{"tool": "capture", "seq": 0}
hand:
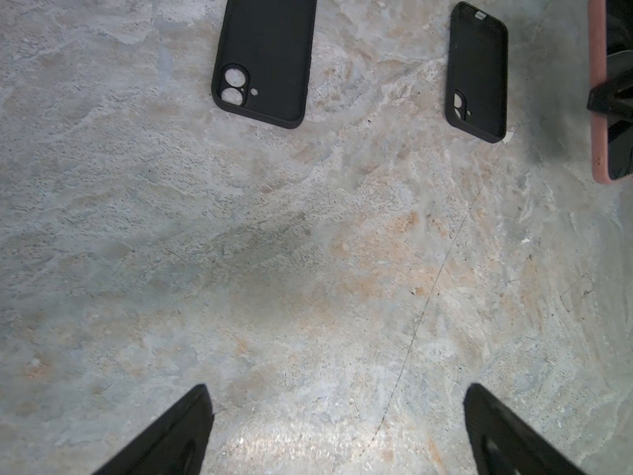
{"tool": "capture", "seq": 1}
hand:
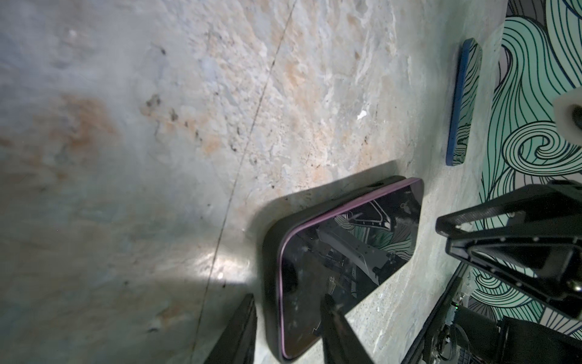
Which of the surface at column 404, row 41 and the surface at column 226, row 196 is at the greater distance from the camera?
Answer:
The surface at column 404, row 41
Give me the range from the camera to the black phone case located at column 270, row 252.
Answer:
9.2 centimeters
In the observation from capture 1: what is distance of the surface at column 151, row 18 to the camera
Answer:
6.0 centimeters
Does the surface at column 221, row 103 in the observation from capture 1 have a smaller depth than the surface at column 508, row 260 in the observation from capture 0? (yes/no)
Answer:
Yes
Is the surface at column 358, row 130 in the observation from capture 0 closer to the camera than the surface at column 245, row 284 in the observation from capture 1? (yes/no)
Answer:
No
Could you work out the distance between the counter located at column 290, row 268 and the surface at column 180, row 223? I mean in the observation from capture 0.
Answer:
8.5 centimeters
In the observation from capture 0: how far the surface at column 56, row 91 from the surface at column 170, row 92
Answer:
7.1 centimeters
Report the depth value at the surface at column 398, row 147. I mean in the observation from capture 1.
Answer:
17.7 centimeters
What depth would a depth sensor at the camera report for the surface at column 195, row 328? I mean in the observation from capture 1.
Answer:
8.1 centimeters
